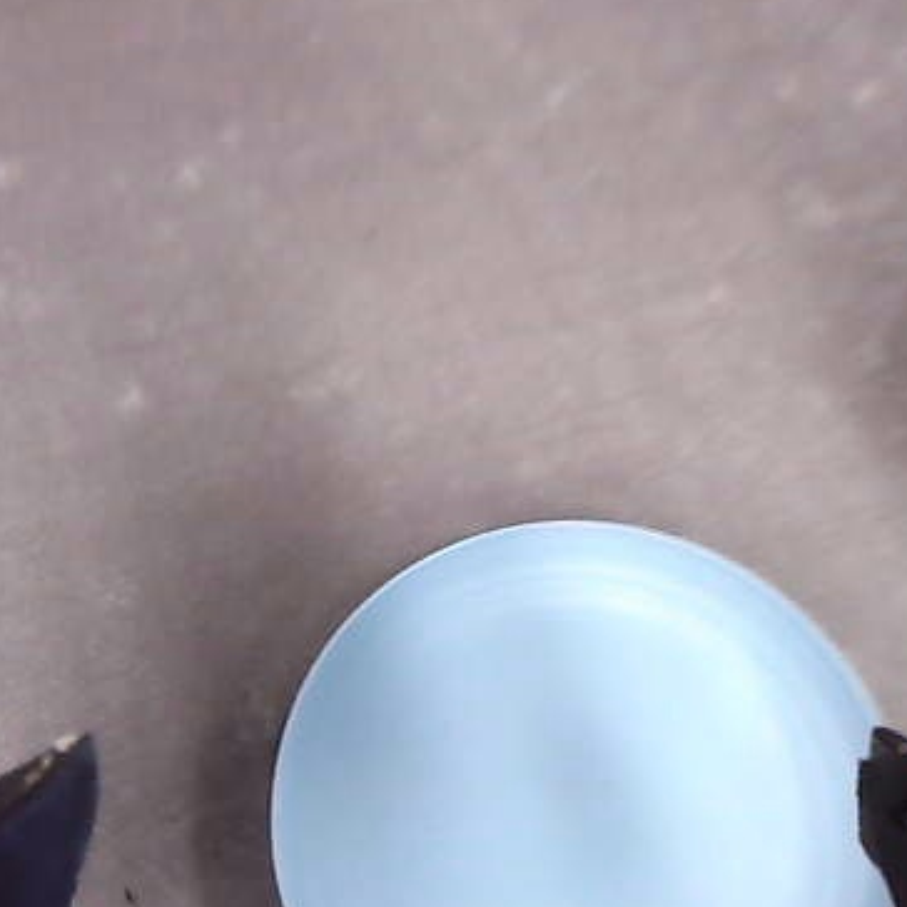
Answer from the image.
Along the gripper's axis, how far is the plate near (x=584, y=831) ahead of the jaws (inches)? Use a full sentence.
Looking down the gripper's axis, the fingertips are behind the plate near (x=584, y=831) by 8.0 in.

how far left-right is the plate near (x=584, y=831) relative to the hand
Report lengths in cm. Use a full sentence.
The left-right offset of the plate near (x=584, y=831) with respect to the end effector is 3.4 cm right.

